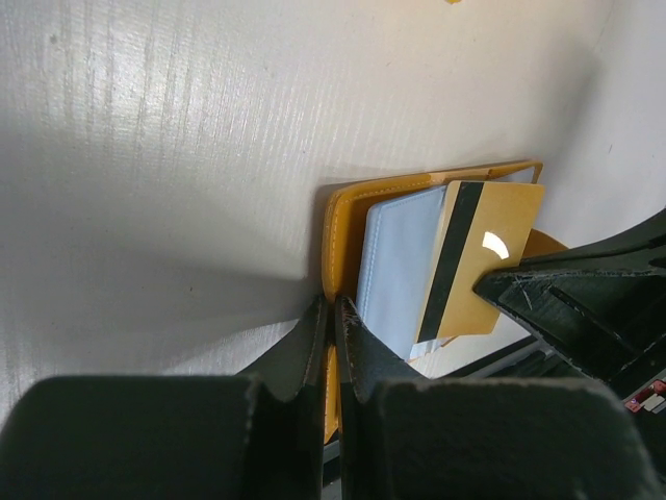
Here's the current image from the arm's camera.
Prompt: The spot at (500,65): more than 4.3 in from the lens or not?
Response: yes

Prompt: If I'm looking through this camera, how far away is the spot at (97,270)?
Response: ~0.092 m

